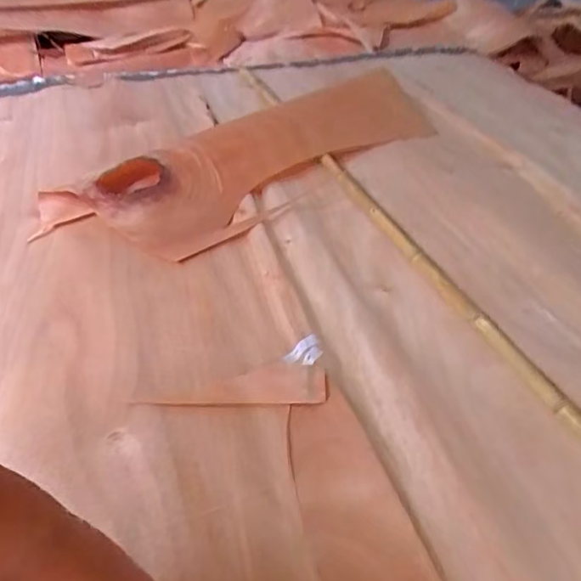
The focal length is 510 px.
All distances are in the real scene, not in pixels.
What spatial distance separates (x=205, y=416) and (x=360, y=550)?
0.186 meters

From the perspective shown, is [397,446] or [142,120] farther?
[142,120]

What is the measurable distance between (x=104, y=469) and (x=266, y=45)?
6.192 feet

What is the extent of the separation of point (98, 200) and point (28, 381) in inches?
11.12

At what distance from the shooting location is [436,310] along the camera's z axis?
1.967 feet

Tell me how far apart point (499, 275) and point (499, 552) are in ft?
1.168

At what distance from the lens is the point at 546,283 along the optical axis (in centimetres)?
64.2

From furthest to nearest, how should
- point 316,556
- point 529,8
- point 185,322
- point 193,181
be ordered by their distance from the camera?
point 529,8, point 193,181, point 185,322, point 316,556

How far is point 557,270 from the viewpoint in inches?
25.65

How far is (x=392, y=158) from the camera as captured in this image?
89.0 cm

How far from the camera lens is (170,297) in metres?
0.622

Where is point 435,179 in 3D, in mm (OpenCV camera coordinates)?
(239, -183, 840)

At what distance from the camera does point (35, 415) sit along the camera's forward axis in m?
0.508

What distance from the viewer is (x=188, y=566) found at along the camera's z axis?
0.400 meters

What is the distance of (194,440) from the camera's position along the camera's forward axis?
48.0 cm

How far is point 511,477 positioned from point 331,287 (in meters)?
0.288

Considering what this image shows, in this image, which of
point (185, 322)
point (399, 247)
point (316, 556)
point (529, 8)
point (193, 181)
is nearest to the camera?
point (316, 556)

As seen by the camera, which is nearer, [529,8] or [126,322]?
[126,322]

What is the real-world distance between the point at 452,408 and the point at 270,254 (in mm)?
301

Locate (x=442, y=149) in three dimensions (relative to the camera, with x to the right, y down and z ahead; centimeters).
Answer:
(27.0, -25.2, 90.8)

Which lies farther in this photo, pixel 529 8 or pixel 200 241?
pixel 529 8

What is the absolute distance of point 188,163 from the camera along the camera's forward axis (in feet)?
2.598

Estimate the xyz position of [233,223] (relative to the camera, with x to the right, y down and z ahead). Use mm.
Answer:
(-82, -95, 729)
